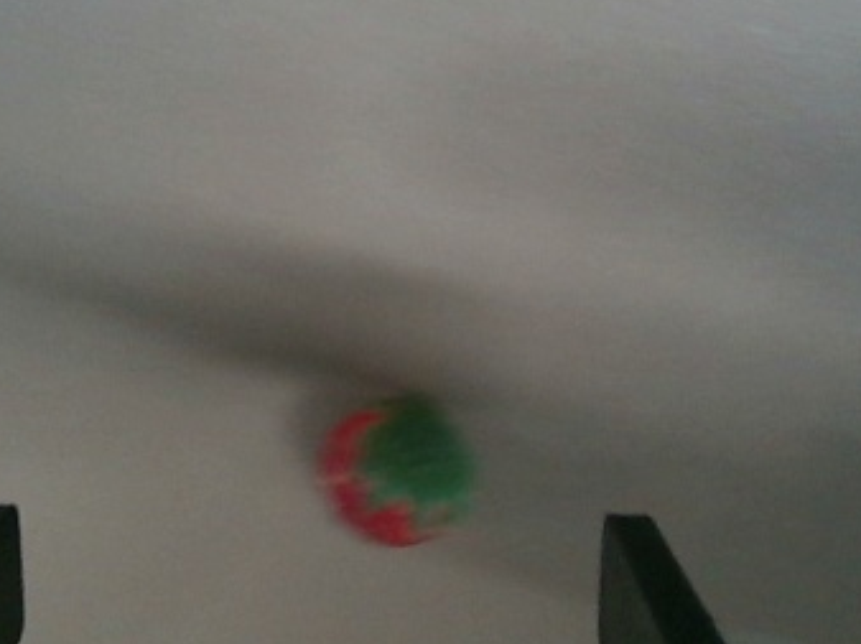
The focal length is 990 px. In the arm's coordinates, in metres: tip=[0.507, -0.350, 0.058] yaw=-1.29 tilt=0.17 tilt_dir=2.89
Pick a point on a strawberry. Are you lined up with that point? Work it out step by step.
Strawberry: at (401, 472)
Where the gripper would land: (347, 428)
Error right in the picture ≈ 0.012 m
Error up in the picture ≈ -0.006 m
Picture right, in the arm's axes = (cos(yaw), sin(yaw)) = (cos(-1.29), sin(-1.29)) = (0.277, -0.961)
Picture up, in the arm's axes = (-sin(yaw), cos(yaw)) = (0.961, 0.277)
Move = error right × picture right + error up × picture up = 0.012 × (0.277, -0.961) + (-0.006) × (0.961, 0.277) = (-0.002, -0.013) m
New position = tip + move = (0.507, -0.350) + (-0.002, -0.013) = (0.505, -0.363) m
Distance to move = √((-0.002)² + (-0.013)²) = 0.013 m
Lined up (within 0.02 m)? 0.013 < 0.02, so yes
